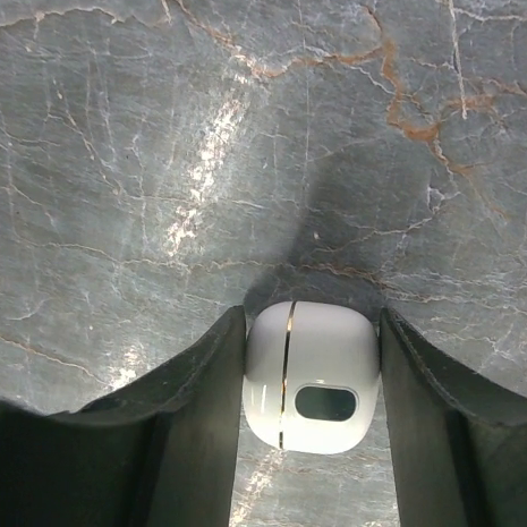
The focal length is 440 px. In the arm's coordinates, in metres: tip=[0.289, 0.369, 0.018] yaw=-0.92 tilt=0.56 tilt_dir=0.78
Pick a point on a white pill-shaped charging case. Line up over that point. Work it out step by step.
White pill-shaped charging case: pixel (312, 363)
Where the gripper would land: (315, 317)
Gap right in the picture ≈ 0.000 m
Gap up in the picture ≈ -0.008 m
Picture right, in the arm's axes = (cos(yaw), sin(yaw)) = (cos(-0.92), sin(-0.92)) = (0.606, -0.796)
Picture up, in the arm's axes = (-sin(yaw), cos(yaw)) = (0.796, 0.606)
Move = gap right * picture right + gap up * picture up = 0.000 * (0.606, -0.796) + (-0.008) * (0.796, 0.606) = (-0.006, -0.005) m
New position = tip + move = (0.289, 0.369) + (-0.006, -0.005) = (0.283, 0.364) m
Distance to move = sqrt((-0.006)^2 + (-0.005)^2) = 0.008 m
Lined up before moving (within 0.02 m)? 0.008 < 0.02, so yes
